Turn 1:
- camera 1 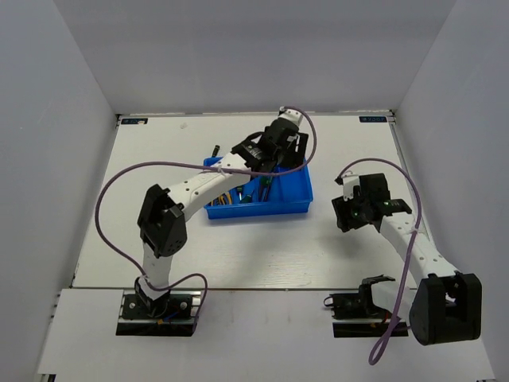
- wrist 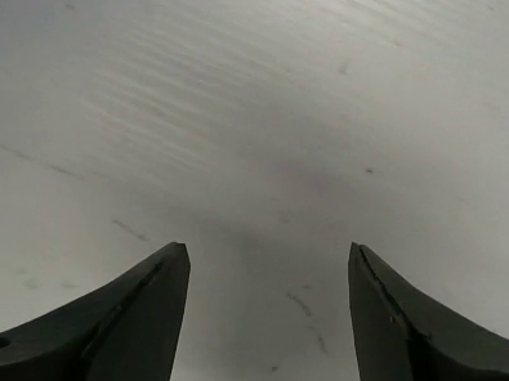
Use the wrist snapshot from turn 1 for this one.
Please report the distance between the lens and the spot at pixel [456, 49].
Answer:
181 millimetres.
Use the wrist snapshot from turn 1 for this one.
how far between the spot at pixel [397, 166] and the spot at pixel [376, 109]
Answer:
25 millimetres.
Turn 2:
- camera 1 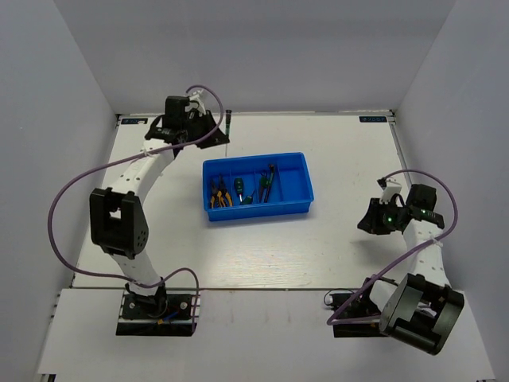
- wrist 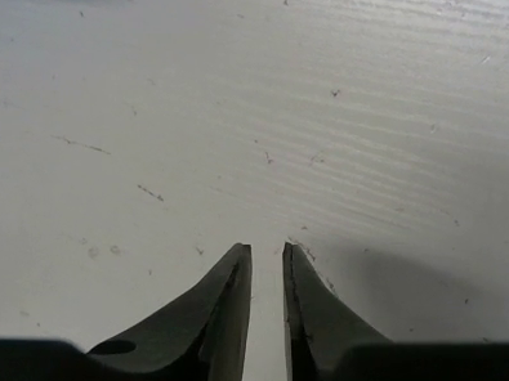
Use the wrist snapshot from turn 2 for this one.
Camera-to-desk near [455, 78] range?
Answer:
178 millimetres.
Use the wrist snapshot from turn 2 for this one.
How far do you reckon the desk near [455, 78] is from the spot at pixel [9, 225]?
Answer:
246 millimetres.
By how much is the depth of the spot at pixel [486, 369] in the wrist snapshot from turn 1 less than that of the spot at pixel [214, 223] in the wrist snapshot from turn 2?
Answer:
176 millimetres.
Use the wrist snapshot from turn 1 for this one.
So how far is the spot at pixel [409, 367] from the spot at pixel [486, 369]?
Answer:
21 millimetres.
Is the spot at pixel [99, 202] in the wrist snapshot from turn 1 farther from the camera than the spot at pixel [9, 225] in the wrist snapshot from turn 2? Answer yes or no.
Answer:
No.
